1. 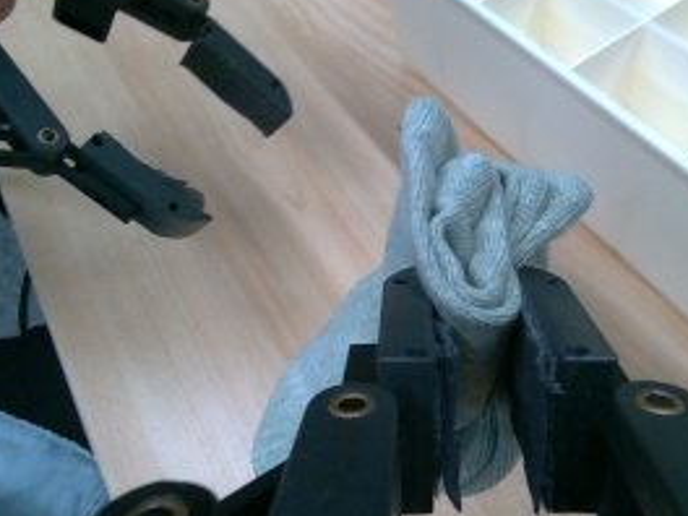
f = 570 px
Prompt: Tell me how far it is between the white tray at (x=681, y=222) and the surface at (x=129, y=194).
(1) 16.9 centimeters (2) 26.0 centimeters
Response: 1

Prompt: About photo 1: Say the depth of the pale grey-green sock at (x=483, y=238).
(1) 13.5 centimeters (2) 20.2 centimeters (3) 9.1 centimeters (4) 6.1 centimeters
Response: 3

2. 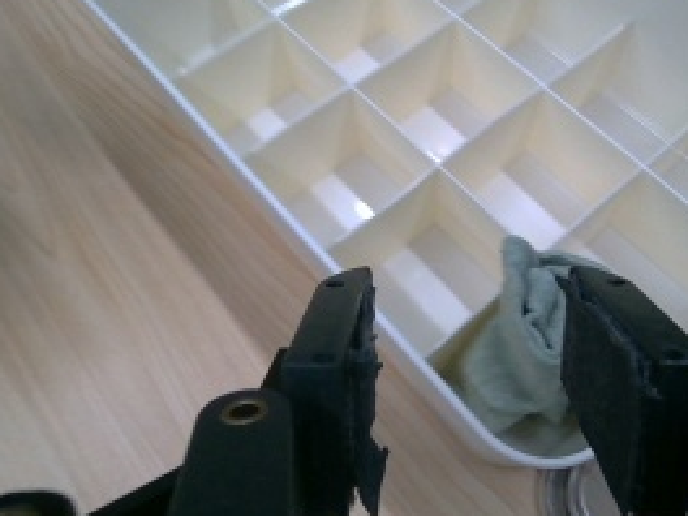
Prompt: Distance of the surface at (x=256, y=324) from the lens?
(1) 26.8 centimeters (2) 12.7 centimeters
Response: 1

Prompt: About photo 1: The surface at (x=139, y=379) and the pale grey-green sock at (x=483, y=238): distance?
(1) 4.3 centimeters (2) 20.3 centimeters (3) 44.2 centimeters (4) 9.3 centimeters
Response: 2

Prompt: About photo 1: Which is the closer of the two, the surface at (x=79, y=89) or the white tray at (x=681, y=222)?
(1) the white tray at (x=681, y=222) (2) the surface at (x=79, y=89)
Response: 1

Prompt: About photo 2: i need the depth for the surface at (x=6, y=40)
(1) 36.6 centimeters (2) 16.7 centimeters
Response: 1

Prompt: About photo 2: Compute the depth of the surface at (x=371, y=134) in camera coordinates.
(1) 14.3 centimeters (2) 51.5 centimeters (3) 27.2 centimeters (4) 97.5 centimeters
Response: 3

